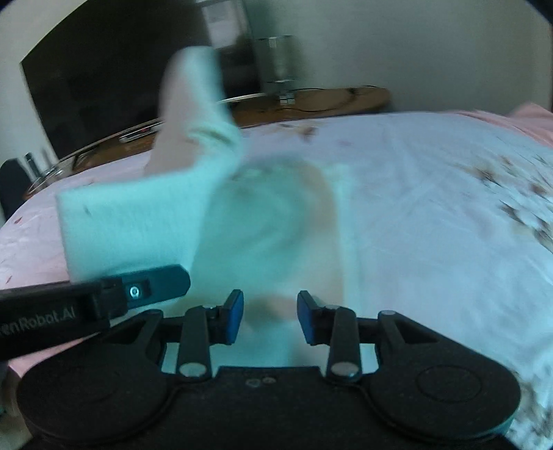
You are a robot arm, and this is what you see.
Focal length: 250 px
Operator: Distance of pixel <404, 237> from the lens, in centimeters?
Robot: Its depth is about 21.2 centimeters.
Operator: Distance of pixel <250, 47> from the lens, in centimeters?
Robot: Its depth is about 71.2 centimeters.
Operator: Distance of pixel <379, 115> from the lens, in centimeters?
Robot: Its depth is about 45.0 centimeters.
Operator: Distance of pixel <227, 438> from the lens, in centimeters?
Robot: Its depth is about 3.7 centimeters.
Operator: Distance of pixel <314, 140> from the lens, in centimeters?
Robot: Its depth is about 39.4 centimeters.
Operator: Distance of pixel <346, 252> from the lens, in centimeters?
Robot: Its depth is about 21.0 centimeters.
